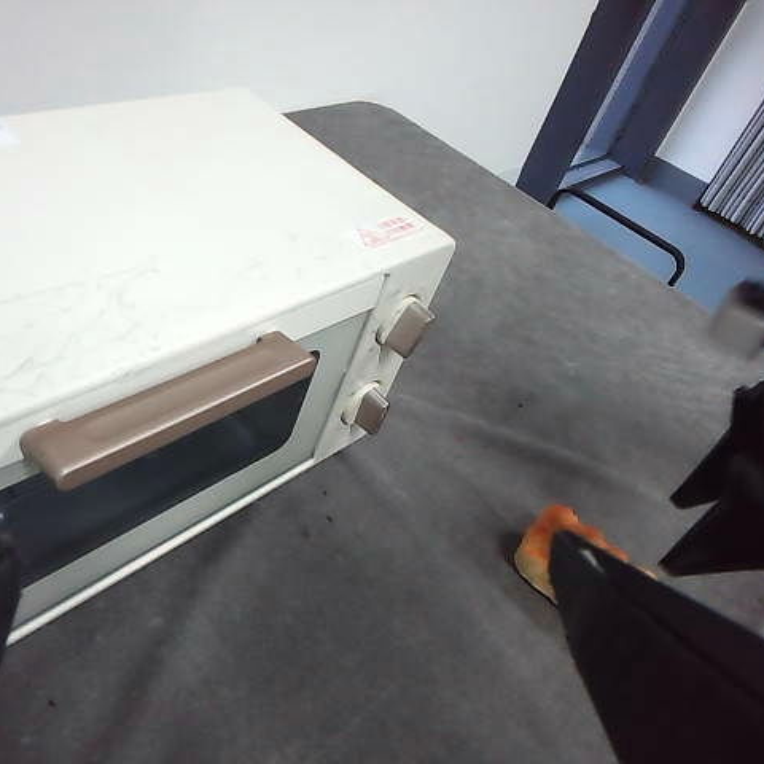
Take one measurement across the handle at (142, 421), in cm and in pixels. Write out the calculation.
Physical size ≈ 13.2 cm
Edge pixels: (32, 466), (310, 355)
Size in the image = √((310 − 32)² + (466 − 355)²) = 299 px
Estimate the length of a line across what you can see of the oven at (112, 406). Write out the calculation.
Physical size ≈ 27.9 cm
Edge pixels: (77, 108), (132, 571)
Size in the image = √((132 − 77)² + (571 − 108)²) = 466 px
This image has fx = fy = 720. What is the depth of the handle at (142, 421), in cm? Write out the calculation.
Distance = focal length × physical size ÷ size in the image = 720 × 13.2 ÷ 299 = 31.8 cm
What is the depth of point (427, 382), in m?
0.657
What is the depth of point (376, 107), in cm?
111.9
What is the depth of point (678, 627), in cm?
8.6
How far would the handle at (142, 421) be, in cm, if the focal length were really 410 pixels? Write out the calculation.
Distance = focal length × physical size ÷ size in the image = 410 × 13.2 ÷ 299 = 18.1 cm
